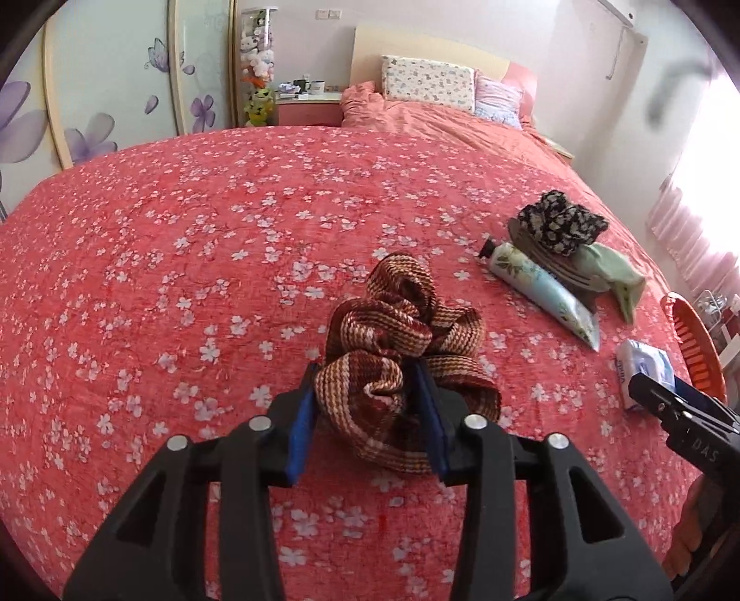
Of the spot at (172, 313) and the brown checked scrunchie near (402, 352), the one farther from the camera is the spot at (172, 313).
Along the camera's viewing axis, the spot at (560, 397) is 5.2 in out.
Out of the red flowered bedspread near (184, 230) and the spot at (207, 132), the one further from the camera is the spot at (207, 132).
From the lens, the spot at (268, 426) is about 2.9 in away.
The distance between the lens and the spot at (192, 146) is 11.0 in.
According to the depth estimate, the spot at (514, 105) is 61.2 in from the camera.
